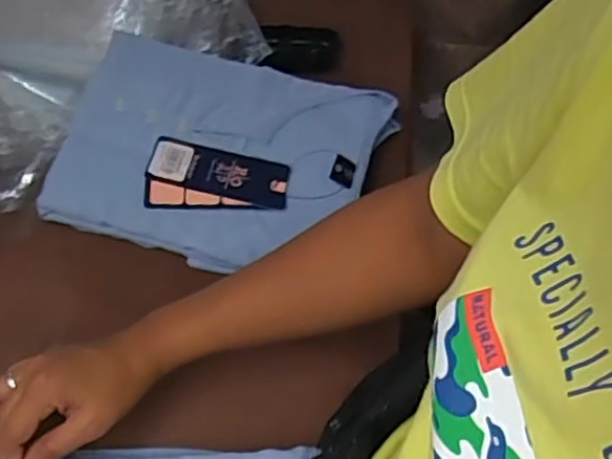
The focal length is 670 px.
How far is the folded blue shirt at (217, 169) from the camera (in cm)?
61.6
